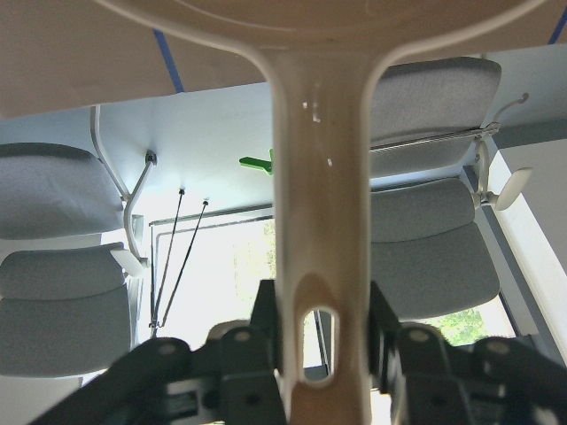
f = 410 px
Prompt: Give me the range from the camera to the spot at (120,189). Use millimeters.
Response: 1204 mm.

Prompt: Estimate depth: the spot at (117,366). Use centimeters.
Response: 9.5 cm from the camera.

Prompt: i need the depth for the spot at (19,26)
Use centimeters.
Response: It's 40.0 cm away.

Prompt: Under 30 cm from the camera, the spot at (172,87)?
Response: No.

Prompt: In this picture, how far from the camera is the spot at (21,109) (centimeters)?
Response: 47.5 cm or so.

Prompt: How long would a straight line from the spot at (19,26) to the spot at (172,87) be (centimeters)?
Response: Somewhere around 15.5 cm.

